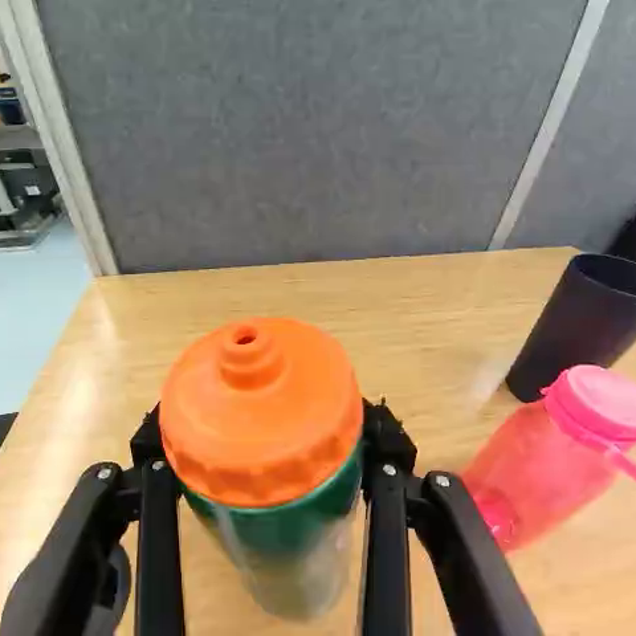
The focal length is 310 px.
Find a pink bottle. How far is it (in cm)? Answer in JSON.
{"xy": [557, 453], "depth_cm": 19.0}
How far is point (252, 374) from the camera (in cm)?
9.2
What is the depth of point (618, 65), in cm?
53.5
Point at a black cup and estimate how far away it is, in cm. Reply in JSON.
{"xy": [607, 298], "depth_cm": 27.5}
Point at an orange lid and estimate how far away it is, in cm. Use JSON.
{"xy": [263, 414], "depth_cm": 9.0}
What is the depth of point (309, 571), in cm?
13.5
